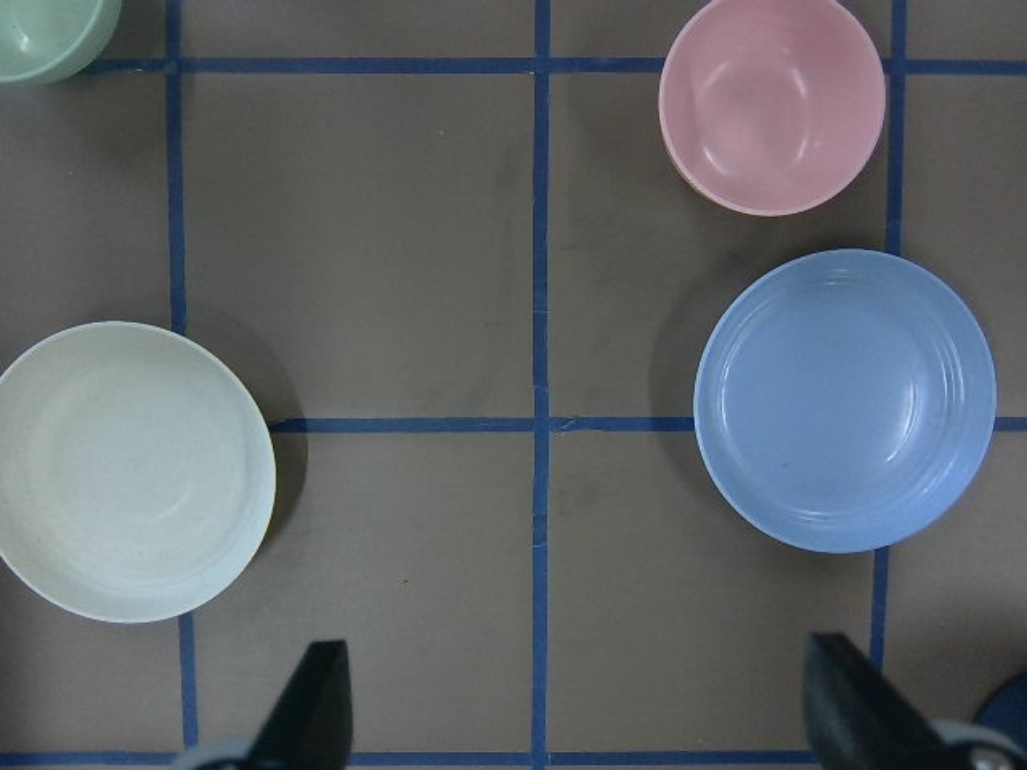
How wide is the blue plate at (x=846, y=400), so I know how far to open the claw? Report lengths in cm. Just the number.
19.7
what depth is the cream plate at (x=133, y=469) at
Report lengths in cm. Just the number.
50.8
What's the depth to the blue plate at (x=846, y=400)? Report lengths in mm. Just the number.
511
